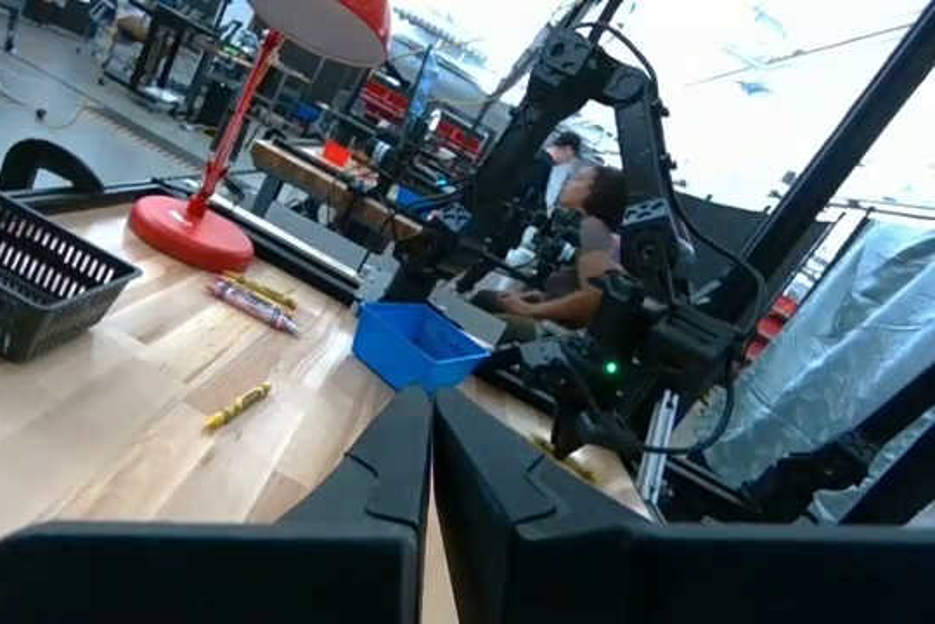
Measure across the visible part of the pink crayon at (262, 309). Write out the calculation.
True size ≈ 10.5 cm
Endpoints: (210, 283), (298, 328)
Size in the image = √((298 - 210)² + (328 - 283)²) = 99 px
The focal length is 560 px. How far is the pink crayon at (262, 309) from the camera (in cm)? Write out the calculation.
Depth = focal length × true size / size in the image = 560 × 10.5 / 99 = 59.4 cm
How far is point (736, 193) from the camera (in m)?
4.374
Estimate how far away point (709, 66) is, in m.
4.314
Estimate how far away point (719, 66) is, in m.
4.279
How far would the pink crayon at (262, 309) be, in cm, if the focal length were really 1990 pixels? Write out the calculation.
Depth = focal length × true size / size in the image = 1990 × 10.5 / 99 = 211.1 cm
